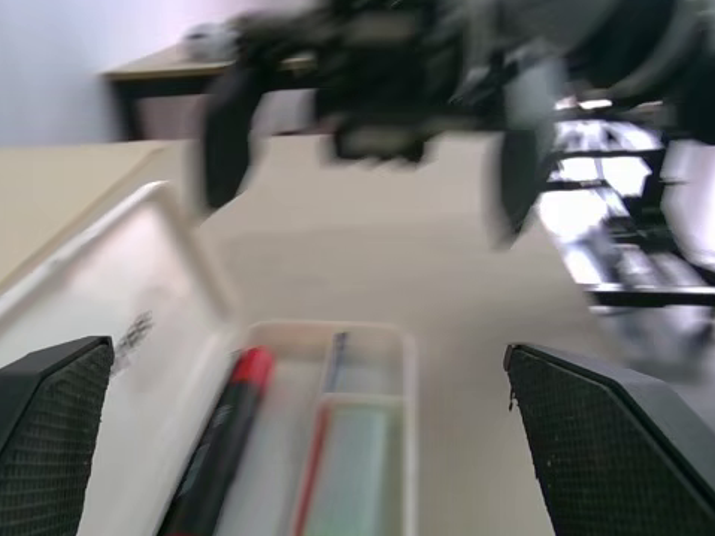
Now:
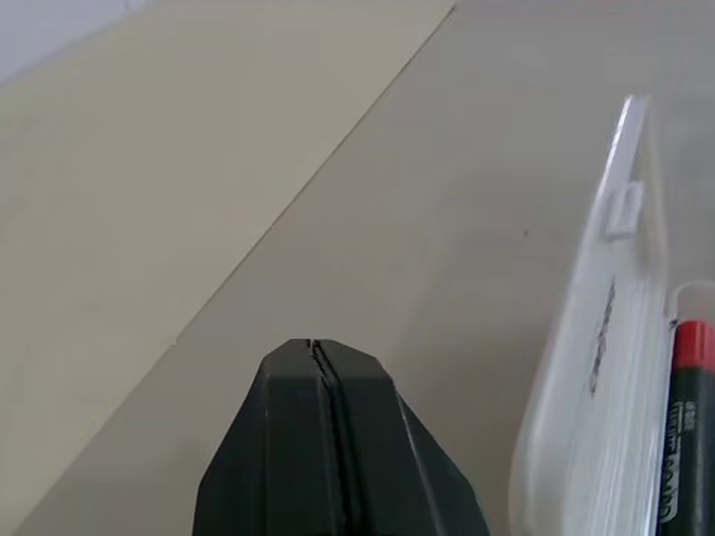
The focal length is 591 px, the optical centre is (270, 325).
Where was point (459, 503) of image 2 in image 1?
on the gripper
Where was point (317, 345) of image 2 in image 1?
on the gripper
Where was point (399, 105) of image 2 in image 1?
hidden
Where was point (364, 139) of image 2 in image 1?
hidden
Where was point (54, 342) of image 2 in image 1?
out of view
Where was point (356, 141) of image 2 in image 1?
hidden
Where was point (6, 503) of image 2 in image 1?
out of view
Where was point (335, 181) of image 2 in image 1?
hidden
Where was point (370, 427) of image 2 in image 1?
on the gripper
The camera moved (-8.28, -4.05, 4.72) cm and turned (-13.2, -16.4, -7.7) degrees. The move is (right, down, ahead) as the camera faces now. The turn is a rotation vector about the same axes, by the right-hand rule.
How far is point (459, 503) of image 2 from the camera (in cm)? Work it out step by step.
Match in image 1: it moves with the camera, so can't triangulate
Estimated depth: about 6.2 cm
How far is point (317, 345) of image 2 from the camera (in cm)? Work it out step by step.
Match in image 1: it moves with the camera, so can't triangulate
Estimated depth: about 9.1 cm
